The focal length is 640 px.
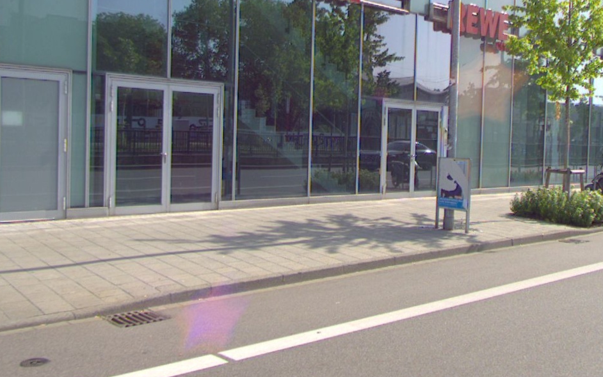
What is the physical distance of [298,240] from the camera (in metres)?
9.48

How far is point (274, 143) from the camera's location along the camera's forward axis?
1528 inches

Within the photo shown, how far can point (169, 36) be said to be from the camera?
11562 millimetres

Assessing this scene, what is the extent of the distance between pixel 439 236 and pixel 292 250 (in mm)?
2894

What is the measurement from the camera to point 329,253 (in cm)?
871

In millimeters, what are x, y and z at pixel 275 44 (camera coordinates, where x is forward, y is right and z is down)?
(38546, -1587, -8511)

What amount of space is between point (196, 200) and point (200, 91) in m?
2.80

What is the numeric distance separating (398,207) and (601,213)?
428 cm

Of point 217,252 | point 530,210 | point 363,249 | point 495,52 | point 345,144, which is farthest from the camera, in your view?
point 345,144

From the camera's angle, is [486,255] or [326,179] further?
[326,179]

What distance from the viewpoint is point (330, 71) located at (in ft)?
65.8

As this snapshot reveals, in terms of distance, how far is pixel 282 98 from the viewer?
39087 mm

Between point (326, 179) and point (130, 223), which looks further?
point (326, 179)

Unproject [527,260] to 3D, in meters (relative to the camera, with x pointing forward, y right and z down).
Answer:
(9.00, 3.18, 0.96)

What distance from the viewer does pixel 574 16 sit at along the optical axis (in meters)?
13.7

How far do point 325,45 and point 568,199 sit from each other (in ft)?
27.0

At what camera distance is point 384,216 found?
1228cm

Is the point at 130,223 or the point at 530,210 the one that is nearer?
the point at 130,223

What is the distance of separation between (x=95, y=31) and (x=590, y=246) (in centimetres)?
888

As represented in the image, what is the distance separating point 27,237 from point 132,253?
1.75 metres

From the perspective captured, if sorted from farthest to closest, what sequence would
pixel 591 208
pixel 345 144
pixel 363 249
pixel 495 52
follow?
1. pixel 345 144
2. pixel 495 52
3. pixel 591 208
4. pixel 363 249

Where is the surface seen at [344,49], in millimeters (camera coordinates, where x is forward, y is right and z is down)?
(18900, 1277, -4012)

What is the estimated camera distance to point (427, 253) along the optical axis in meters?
9.30
